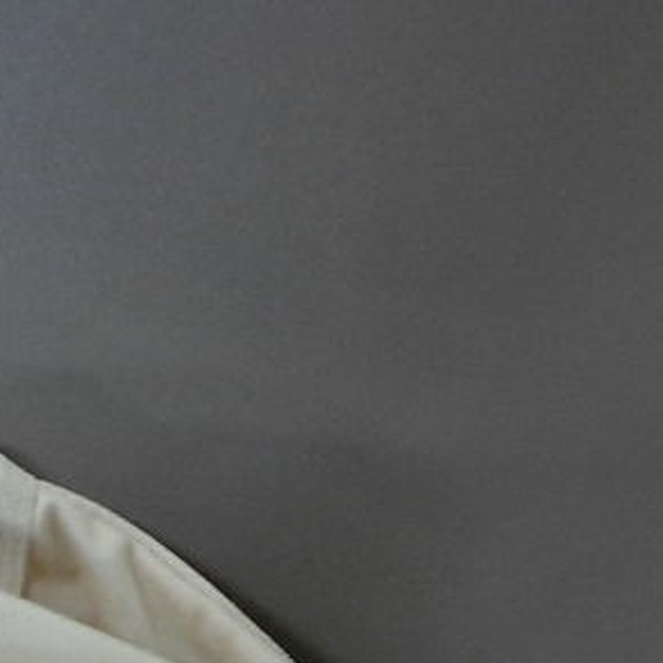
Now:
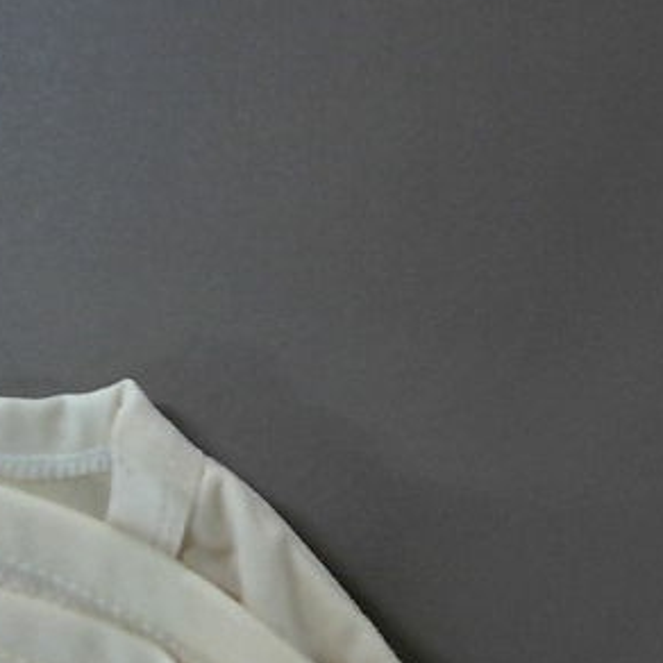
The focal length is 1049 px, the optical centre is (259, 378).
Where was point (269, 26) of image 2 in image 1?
[230, 73]
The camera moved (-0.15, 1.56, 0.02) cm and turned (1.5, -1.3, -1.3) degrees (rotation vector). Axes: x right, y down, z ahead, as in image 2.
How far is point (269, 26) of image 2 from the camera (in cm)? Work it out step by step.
In image 1: (230, 73)
Lens distortion: small
Without the rotation = (230, 73) rotated by (-1.5, 1.3, 1.3) degrees = (260, 102)
Parallax in y = 102 - 26 = 76 px
Pixels from centre = 102 - 378 = -276 px
Depth = (focal length * move down - pixels from centre * move ahead) / parallax = (1049 * 1.56 - (-276) * 0.02) / 76 = (1636.44 - (-5.52)) / 76 = 1641.96 / 76 = 21.6 cm
